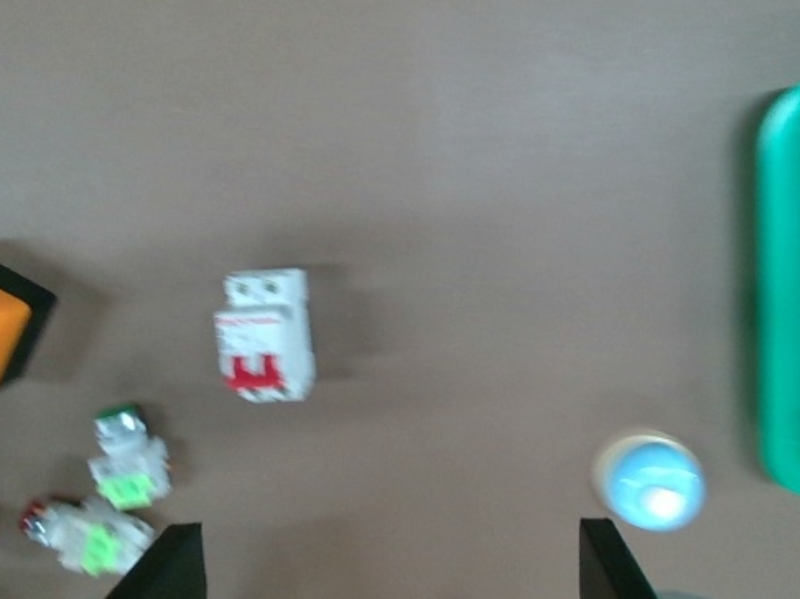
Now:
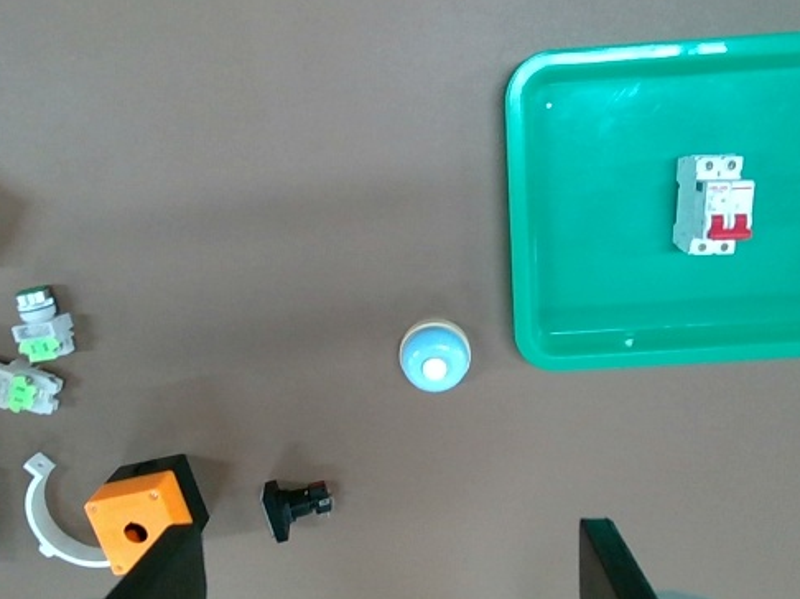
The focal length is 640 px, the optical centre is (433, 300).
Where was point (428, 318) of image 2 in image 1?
[635, 429]
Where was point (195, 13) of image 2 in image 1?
[339, 46]
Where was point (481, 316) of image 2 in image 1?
[706, 423]
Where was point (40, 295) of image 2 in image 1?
[127, 419]
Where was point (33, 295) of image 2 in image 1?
[118, 419]
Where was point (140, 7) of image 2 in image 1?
[268, 41]
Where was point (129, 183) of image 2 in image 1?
[245, 268]
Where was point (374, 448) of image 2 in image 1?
out of view
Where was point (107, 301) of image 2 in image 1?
[212, 421]
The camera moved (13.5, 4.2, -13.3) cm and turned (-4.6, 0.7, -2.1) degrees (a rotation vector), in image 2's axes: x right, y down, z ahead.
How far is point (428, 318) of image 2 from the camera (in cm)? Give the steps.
Same point in image 1: (635, 429)
Lens distortion: small
Without the rotation = (635, 429) rotated by (4.6, -0.7, 2.1) degrees = (620, 383)
Shift in x = 620 - 428 = 192 px
Pixels from centre = 620 - 433 = 187 px
Depth = (focal length * move right - pixels from centre * move ahead) / shift = (640 * 13.5 - 187 * (-13.3)) / 192 = (8640 - (-2487.1)) / 192 = 11127.1 / 192 = 58.0 cm
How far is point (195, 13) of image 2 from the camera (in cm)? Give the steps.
Same point in image 1: (339, 46)
Lens distortion: small
Without the rotation = (339, 46) rotated by (4.6, -0.7, 2.1) degrees = (338, -20)
Shift in x = 338 - 195 = 143 px
Pixels from centre = 338 - 433 = -95 px
Depth = (focal length * move right - pixels from centre * move ahead) / shift = (640 * 13.5 - (-95) * (-13.3)) / 143 = (8640 - 1263.5) / 143 = 7376.5 / 143 = 51.6 cm
